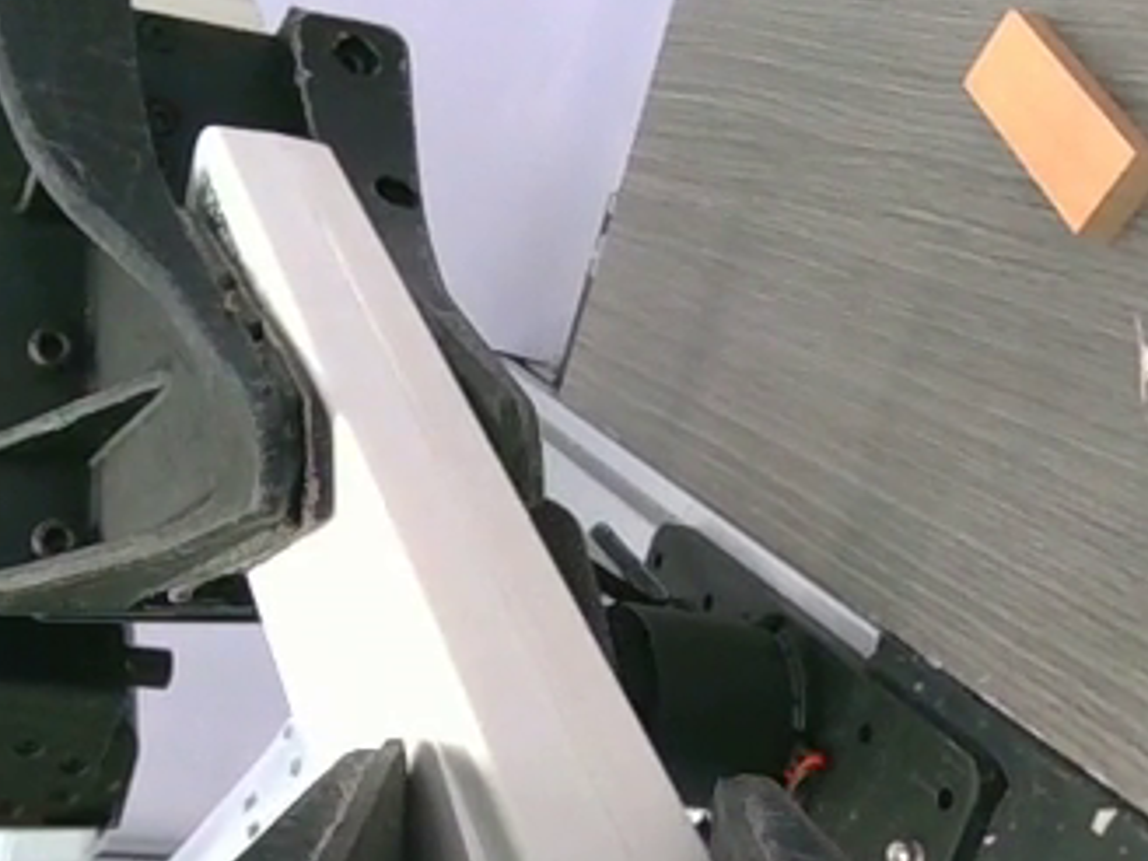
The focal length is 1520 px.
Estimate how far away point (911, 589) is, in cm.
45.6
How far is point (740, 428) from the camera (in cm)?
54.9
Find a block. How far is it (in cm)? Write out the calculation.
Pixel: (1090, 159)
Edge pixels: (1019, 159), (1105, 88)
Size in pixels = sqrt((1105 - 1019)**2 + (159 - 88)**2) = 112 px
Actual size ~ 2.8 cm
Distance = focal length * actual size / size in pixels = 1520 * 2.8 / 112 = 38.0 cm
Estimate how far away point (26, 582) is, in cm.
21.2
